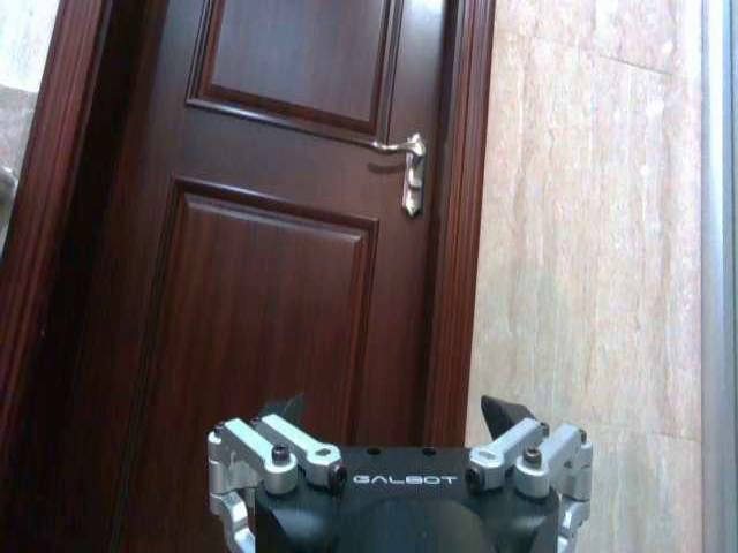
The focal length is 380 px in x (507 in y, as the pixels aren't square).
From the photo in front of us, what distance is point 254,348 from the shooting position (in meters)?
0.754

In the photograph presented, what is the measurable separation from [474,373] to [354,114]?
48.8 centimetres

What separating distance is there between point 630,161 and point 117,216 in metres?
1.054

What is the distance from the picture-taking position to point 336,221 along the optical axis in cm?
80.0

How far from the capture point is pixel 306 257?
0.785 metres

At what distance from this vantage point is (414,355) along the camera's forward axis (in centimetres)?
78.2

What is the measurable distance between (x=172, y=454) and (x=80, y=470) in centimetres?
16.0

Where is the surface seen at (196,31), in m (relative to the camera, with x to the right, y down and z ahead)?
(-0.387, -0.406, 0.813)

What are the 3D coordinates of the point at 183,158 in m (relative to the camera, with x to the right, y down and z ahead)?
(-0.396, -0.189, 0.777)

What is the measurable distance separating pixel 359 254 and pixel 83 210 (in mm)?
515

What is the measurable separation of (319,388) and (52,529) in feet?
1.664

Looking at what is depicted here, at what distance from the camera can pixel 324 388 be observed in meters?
0.761

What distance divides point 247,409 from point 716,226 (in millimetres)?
975

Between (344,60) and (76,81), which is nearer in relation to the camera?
(76,81)

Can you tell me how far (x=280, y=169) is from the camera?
799 mm

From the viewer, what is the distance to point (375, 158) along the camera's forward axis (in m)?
0.827

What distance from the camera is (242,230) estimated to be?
0.777 meters

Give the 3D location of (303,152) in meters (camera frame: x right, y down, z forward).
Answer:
(-0.152, -0.206, 0.810)

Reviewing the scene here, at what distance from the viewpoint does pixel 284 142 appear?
2.649 feet
